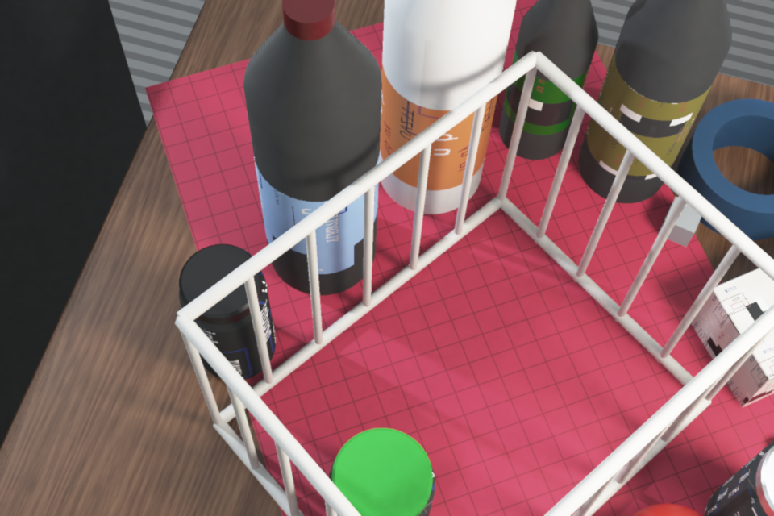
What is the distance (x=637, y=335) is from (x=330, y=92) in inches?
13.78

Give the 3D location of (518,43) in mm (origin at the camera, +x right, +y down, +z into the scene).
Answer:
(101, -164, 857)

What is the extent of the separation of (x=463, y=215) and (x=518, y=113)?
107 mm

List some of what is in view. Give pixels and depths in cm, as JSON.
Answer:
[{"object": "bottle", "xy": [314, 139], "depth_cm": 69.0}]

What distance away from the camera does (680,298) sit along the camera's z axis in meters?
0.91

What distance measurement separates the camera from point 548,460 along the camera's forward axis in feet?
2.77

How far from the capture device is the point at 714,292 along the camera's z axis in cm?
83.9

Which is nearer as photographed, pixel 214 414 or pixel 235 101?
pixel 214 414

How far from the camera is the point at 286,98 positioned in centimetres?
67.7

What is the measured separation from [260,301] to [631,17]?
1.079 feet

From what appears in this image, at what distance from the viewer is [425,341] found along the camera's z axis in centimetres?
88.4

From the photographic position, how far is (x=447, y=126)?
72.7cm

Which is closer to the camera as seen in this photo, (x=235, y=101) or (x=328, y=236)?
(x=328, y=236)

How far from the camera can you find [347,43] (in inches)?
26.55

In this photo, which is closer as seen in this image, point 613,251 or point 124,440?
point 124,440

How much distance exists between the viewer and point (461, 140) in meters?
0.84

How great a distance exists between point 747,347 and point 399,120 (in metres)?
0.30

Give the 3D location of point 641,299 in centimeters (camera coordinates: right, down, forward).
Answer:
(20.6, 3.4, 90.5)
